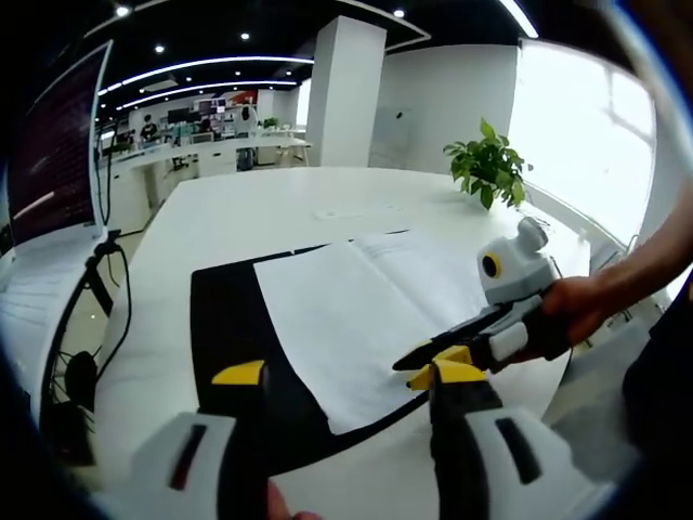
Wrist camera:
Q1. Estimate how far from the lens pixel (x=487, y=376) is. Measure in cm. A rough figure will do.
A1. Roughly 23 cm.

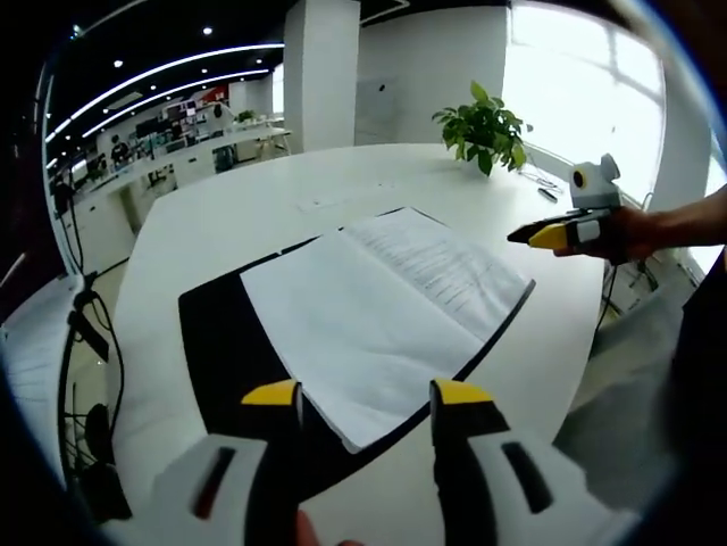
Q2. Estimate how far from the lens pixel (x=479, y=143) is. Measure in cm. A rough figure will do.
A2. Roughly 73 cm.

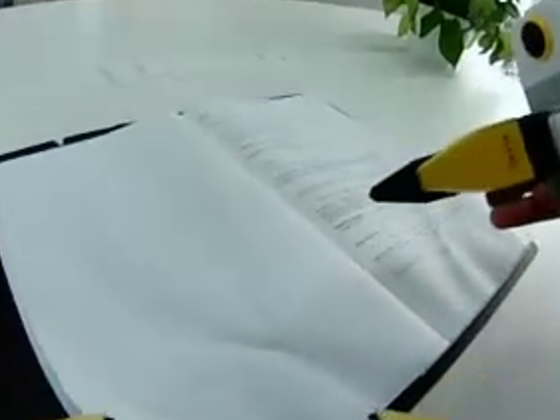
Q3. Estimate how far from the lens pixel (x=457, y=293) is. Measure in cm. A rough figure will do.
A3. Roughly 25 cm.

